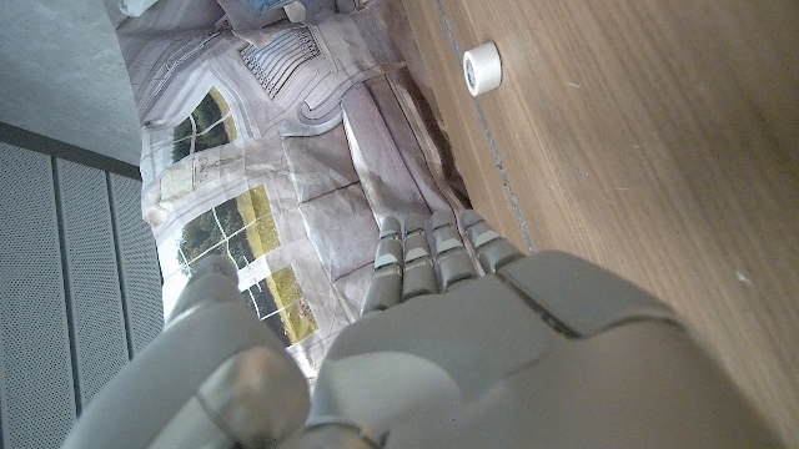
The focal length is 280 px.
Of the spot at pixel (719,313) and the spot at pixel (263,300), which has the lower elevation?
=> The spot at pixel (719,313).
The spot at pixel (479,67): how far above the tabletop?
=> 0.8 inches.
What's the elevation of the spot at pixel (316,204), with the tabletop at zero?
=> 12.6 inches.
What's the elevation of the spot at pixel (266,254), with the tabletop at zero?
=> 17.5 inches.
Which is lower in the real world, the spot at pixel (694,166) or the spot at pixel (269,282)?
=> The spot at pixel (694,166).
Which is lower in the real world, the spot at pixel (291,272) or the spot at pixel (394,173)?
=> The spot at pixel (394,173).
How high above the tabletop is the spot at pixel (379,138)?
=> 5.9 inches.
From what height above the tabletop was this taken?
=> 4.8 inches.
